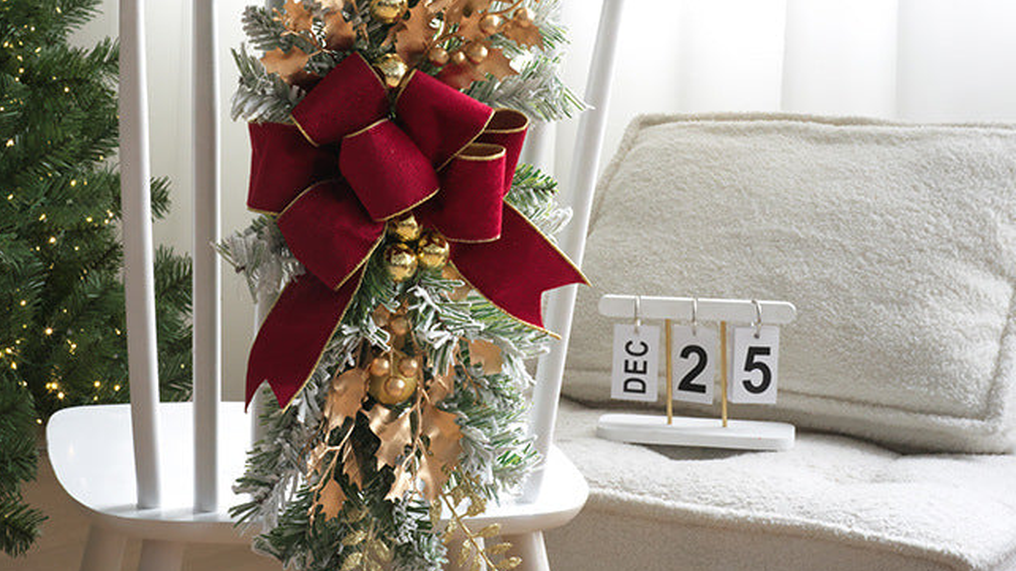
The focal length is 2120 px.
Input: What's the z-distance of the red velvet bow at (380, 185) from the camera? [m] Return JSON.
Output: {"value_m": 1.25}
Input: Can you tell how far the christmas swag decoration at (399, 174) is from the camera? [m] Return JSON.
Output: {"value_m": 1.26}
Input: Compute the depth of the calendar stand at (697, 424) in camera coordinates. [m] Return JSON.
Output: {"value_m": 1.95}
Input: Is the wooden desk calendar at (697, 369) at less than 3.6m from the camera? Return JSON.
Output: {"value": true}
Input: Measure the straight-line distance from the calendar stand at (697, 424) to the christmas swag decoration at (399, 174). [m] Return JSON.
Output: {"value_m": 0.79}
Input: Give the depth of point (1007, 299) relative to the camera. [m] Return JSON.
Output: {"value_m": 2.00}
